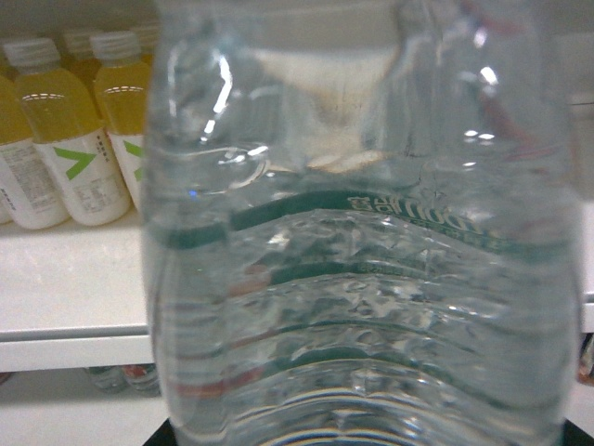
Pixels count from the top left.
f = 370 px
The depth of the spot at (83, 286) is 34 centimeters.
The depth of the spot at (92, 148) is 39 centimeters.
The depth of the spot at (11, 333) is 30 centimeters.
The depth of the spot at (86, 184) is 40 centimeters.
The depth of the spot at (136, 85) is 36 centimeters.
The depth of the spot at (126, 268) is 36 centimeters.
